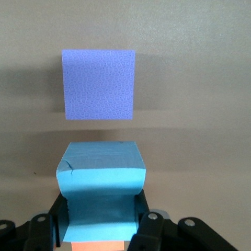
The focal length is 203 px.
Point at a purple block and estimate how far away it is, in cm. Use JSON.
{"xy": [97, 85], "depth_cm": 16.5}
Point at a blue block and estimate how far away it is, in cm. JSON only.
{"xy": [101, 175], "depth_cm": 13.5}
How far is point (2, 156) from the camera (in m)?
0.251
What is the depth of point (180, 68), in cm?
22.4
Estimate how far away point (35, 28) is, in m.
0.204
